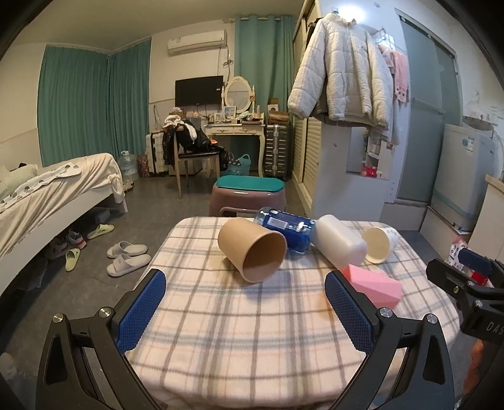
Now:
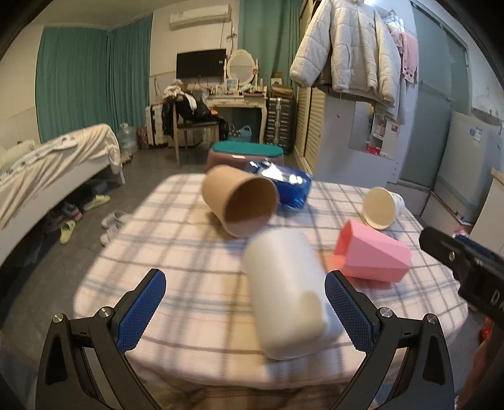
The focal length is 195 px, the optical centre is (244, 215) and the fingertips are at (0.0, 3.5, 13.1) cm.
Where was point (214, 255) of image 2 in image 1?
[234, 300]
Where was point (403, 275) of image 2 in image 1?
[396, 304]
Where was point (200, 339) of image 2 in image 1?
[230, 370]
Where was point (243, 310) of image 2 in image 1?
[264, 345]
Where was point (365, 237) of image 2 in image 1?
[362, 280]
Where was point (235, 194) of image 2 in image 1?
[251, 248]
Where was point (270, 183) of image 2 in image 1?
[281, 236]
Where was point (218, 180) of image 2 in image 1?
[233, 232]
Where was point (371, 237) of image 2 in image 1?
[367, 279]
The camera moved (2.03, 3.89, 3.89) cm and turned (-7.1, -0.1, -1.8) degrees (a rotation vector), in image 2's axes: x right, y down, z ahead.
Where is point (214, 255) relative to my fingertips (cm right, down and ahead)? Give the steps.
Match in image 1: (234, 300)
Lens distortion: small
Corrected for the turn = (234, 300) rotated by (7.1, 0.1, 1.8) degrees = (233, 272)
Parallax in x = 233 − 214 = 19 px
Pixels from centre = 233 − 244 = -11 px
Depth = (focal length × move right − pixels from centre × move ahead) / parallax = (195 × 2.03 − (-11) × 3.89) / 19 = (395.85 − (-42.79)) / 19 = 438.64 / 19 = 23.1 cm
Right of the camera ≈ -3.7 cm
Down from the camera ≈ 4.8 cm
From the fingertips = (right, down, depth) − fingertips = (-3.7, 4.8, 23.1) − (0.0, 3.5, 13.1) = (-3.7, 1.3, 10.0) cm
Would closing now pinch that exact spot? no
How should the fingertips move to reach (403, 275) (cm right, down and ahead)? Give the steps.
Match in image 1: (396, 304)
Lens distortion: too large to triangulate
Depth ≈ 17.0 cm
Right of the camera ≈ 19.4 cm
Down from the camera ≈ 7.3 cm
From the fingertips = (right, down, depth) − fingertips = (19.4, 7.3, 17.0) − (0.0, 3.5, 13.1) = (19.4, 3.8, 3.9) cm
Would closing now pinch that exact spot? no
